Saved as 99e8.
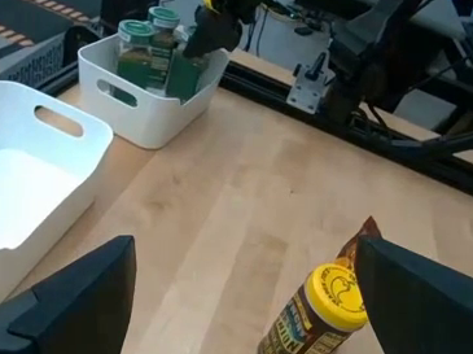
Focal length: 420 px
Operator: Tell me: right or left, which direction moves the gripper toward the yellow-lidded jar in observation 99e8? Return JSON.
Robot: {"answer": "right"}
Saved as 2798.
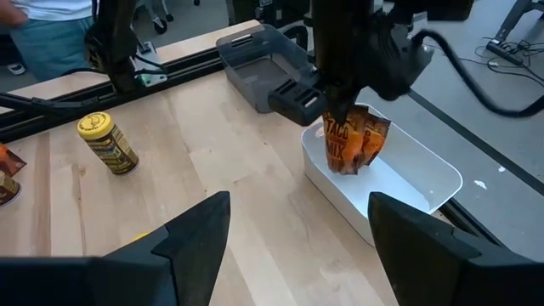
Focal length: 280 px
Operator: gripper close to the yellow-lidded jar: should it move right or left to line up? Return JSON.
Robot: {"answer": "left"}
